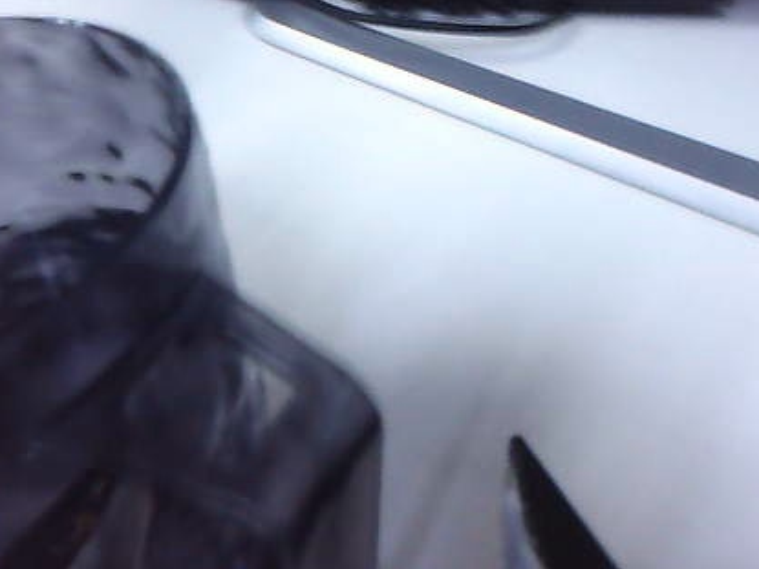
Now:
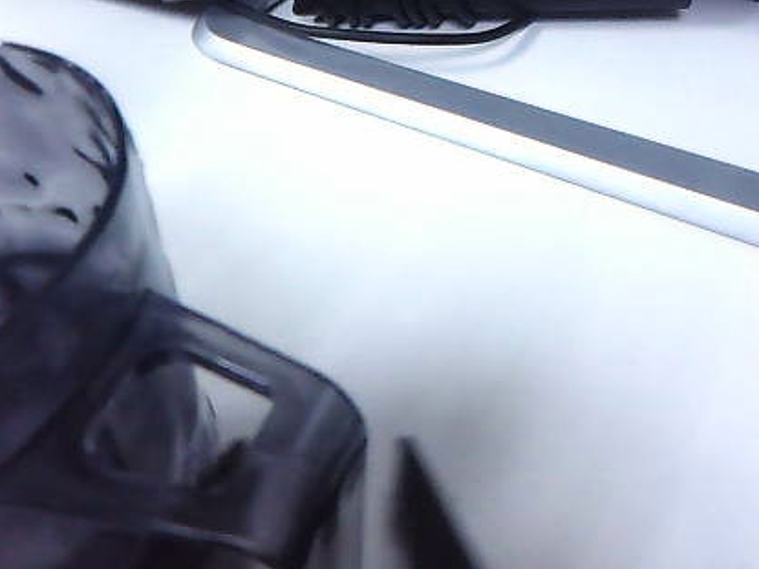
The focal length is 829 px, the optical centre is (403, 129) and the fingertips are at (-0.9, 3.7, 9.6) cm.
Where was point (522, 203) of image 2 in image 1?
[556, 193]
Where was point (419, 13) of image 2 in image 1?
[464, 4]
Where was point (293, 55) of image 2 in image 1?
[340, 40]
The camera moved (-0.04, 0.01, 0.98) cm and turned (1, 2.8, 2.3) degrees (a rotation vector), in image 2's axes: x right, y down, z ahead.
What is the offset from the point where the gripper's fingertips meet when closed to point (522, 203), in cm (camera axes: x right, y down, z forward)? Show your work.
Match in image 1: (556, 193)
Lens distortion: small
Without the rotation = (556, 193) rotated by (-1, -2.8, -2.3) degrees = (517, 202)
Shift in x = 517 - 522 = -5 px, too small to triangulate
Depth by eye: about 23.2 cm
Right of the camera = (x - centre x) * depth / focal length = (522 - 403) * 23.2 / 829 = 3.3 cm
Down from the camera = (y - centre y) * depth / focal length = (203 - 129) * 23.2 / 829 = 2.1 cm
Offset = (right, down, depth) - fingertips = (3.3, 2.1, 23.2) - (-0.9, 3.7, 9.6) = (4.2, -1.6, 13.6) cm
Is that point where the fingertips would close? no
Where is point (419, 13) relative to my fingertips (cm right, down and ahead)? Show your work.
Match in image 1: (464, 4)
Lens distortion: small
Without the rotation = (464, 4) rotated by (-1, -2.8, -2.3) degrees = (419, 18)
Shift in y = 18 - 13 = 5 px, too small to triangulate
Depth by eye: about 30.5 cm
Right of the camera = (x - centre x) * depth / focal length = (419 - 403) * 30.5 / 829 = 0.6 cm
Down from the camera = (y - centre y) * depth / focal length = (13 - 129) * 30.5 / 829 = -4.3 cm
Offset = (right, down, depth) - fingertips = (0.6, -4.3, 30.5) - (-0.9, 3.7, 9.6) = (1.5, -8.0, 20.9) cm
Is that point where the fingertips would close? no
